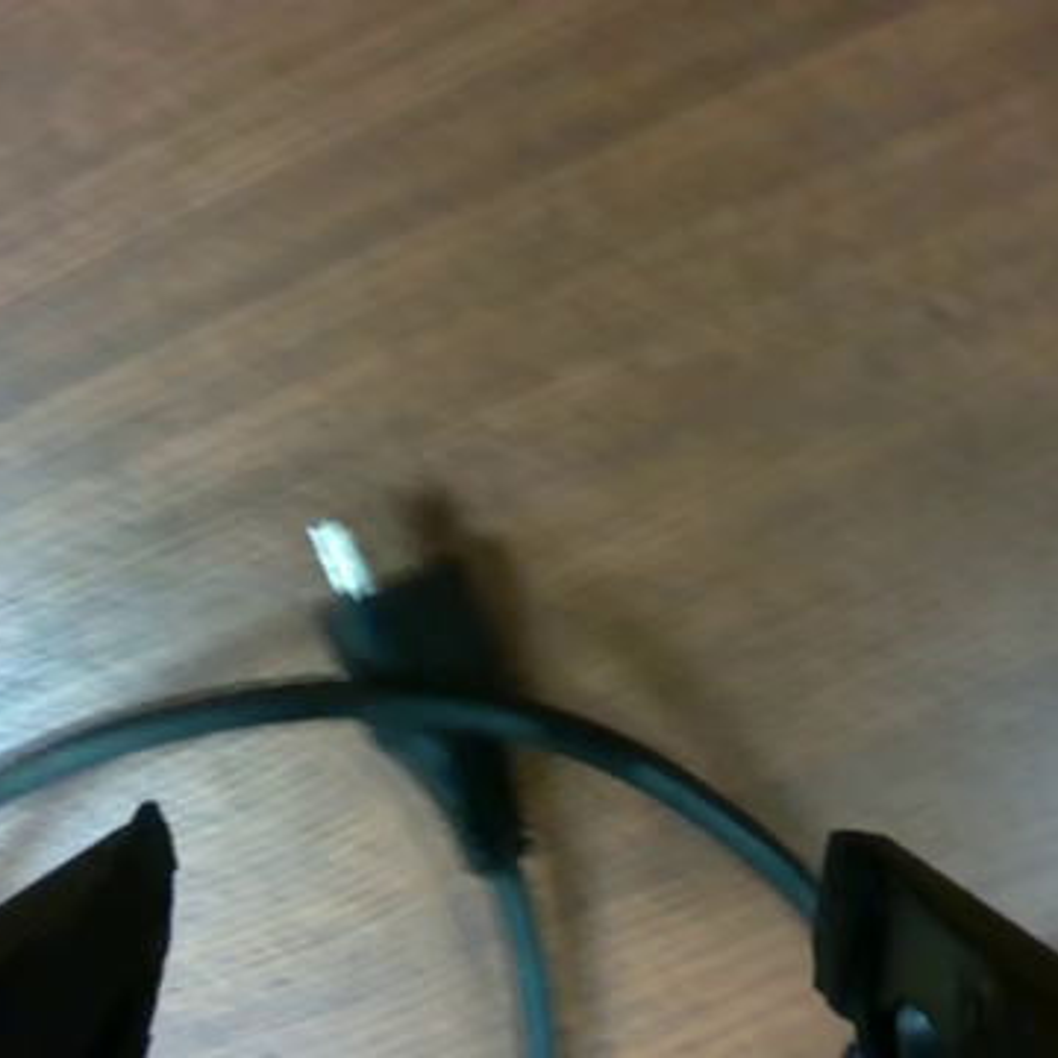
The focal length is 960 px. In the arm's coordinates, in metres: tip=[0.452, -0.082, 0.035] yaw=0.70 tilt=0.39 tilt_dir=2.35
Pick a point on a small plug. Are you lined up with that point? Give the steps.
Small plug: at (409, 630)
Spot straight below the gripper: (518, 758)
Error right in the image ≈ -0.016 m
Error up in the image ≈ 0.019 m
Image right, in the arm's axes = (cos(yaw), sin(yaw)) = (cos(0.70), sin(0.70)) = (0.765, 0.644)
Image up, in the arm's axes = (-sin(yaw), cos(yaw)) = (-0.644, 0.765)
Move = error right × image right + error up × image up = -0.016 × (0.765, 0.644) + 0.019 × (-0.644, 0.765) = (-0.024, 0.004) m
Goal = tip + move = (0.452, -0.082) + (-0.024, 0.004) = (0.428, -0.078) m
Length of the move = √((-0.024)² + 0.004²) = 0.024 m
Lined up (within 0.02 m)? 0.024 ≥ 0.02, so no
